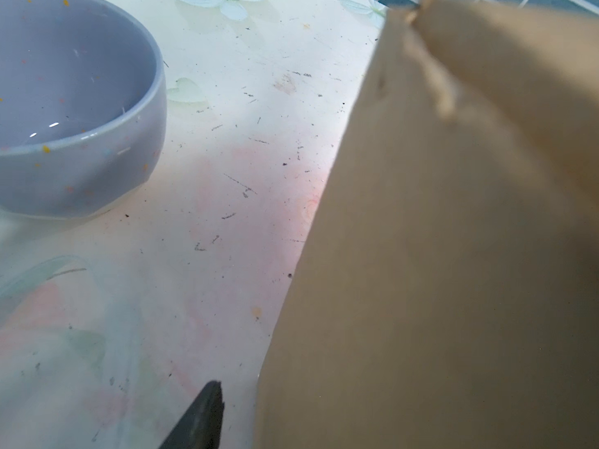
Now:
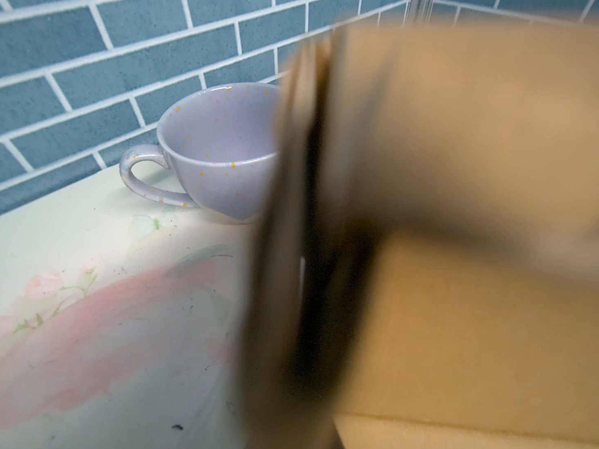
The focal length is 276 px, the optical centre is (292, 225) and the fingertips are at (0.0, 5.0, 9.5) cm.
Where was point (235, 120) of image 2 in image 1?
[18, 47]
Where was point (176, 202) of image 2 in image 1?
out of view
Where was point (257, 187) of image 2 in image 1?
[105, 172]
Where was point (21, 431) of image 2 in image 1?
out of view
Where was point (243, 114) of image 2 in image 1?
[32, 38]
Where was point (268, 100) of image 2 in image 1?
[75, 14]
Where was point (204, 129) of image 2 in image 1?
out of view
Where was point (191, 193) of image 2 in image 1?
out of view
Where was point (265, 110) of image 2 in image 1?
[75, 32]
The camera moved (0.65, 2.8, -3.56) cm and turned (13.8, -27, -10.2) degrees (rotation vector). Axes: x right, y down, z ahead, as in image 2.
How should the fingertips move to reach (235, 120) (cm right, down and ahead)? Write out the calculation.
In image 1: (18, 47)
Lens distortion: small
Without the rotation = (18, 47) rotated by (-13.8, 27, 10.2) degrees = (235, 137)
Disparity in y = 137 - 120 = 17 px
Pixels from centre = 137 - 225 = -88 px
Depth = (focal length * move down - pixels from centre * move ahead) / disparity = (276 * 2.8 - (-88) * (-3.56)) / 17 = (772.8 - 313.28) / 17 = 459.52 / 17 = 27.0 cm
Right of the camera: about -5.6 cm
Down from the camera: about -9.7 cm
Offset = (right, down, depth) - fingertips = (-5.6, -9.7, 27.0) - (0.0, 5.0, 9.5) = (-5.6, -14.7, 17.5) cm
Between the fingers? no
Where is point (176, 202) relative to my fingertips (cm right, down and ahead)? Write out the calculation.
In image 1: out of view, so can't triangulate
Estimated depth: about 24.0 cm
Right of the camera = (x - centre x) * depth / focal length = (176 - 292) * 24.0 / 276 = -10.1 cm
Down from the camera = (y - centre y) * depth / focal length = (202 - 225) * 24.0 / 276 = -2.0 cm
Offset = (right, down, depth) - fingertips = (-10.1, -2.0, 24.0) - (0.0, 5.0, 9.5) = (-10.1, -7.0, 14.5) cm
Between the fingers? no
